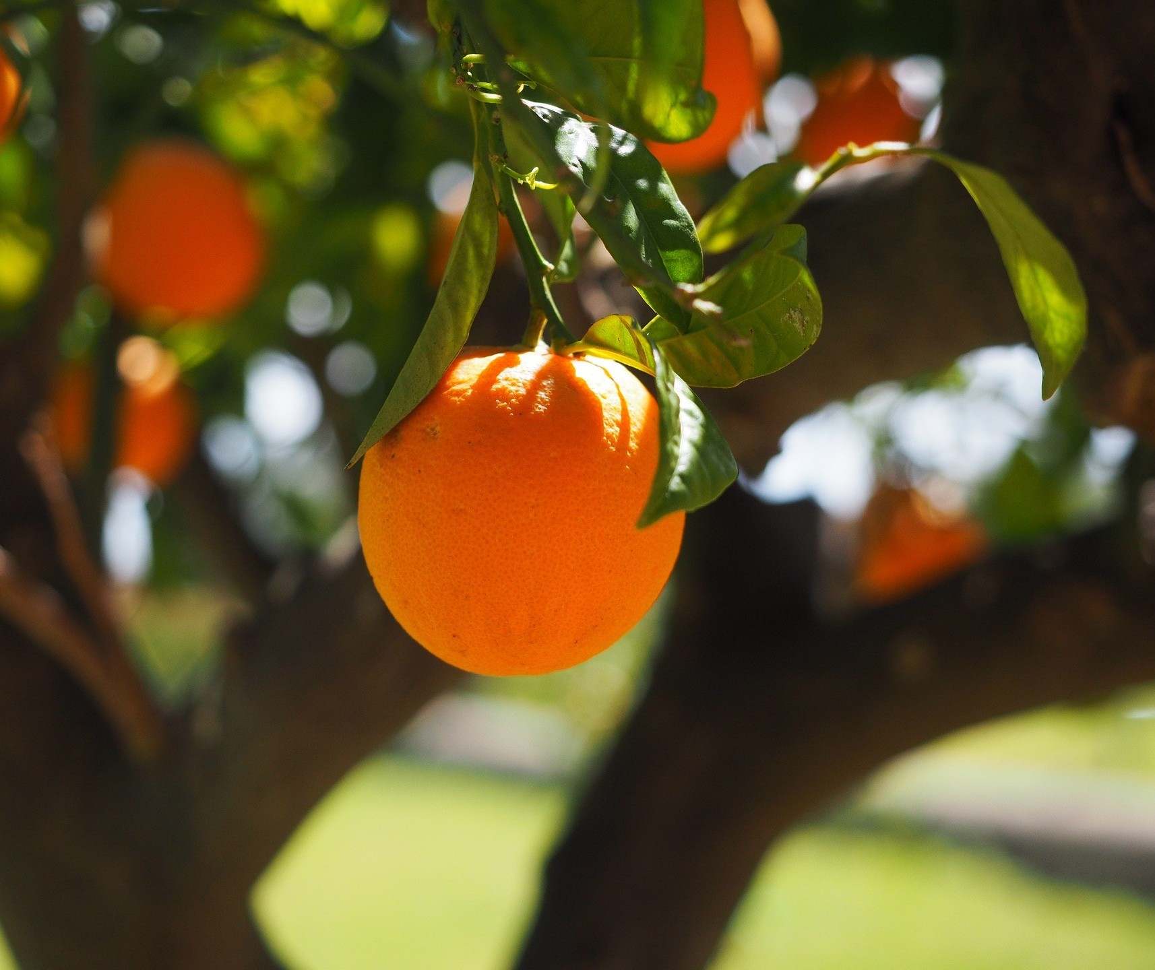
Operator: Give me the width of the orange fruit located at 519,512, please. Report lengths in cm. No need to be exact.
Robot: 8cm.
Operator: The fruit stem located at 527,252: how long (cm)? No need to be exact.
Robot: 5cm.
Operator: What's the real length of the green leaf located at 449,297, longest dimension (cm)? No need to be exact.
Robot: 8cm.
